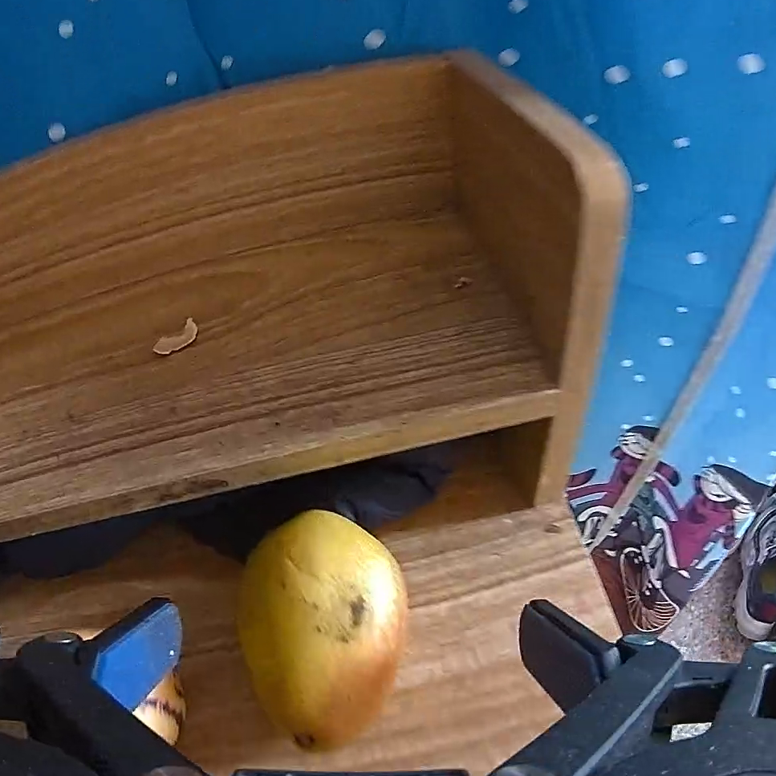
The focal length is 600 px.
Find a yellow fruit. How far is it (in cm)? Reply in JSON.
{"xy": [323, 590], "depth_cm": 16.3}
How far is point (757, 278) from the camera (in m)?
0.217
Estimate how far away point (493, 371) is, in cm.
17.9
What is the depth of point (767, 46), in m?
0.132
